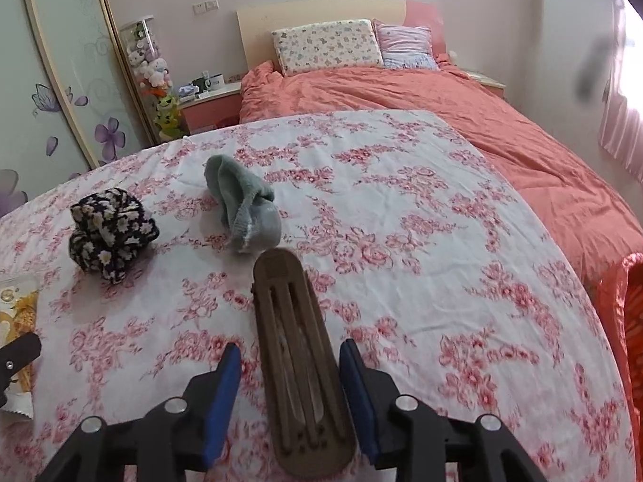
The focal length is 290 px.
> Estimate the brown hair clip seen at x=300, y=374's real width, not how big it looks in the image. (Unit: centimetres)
Approximately 3.1 cm.
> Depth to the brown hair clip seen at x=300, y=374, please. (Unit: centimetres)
Maybe 11.3 cm.
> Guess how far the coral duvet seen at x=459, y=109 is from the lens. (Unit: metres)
Looks like 0.982 m.
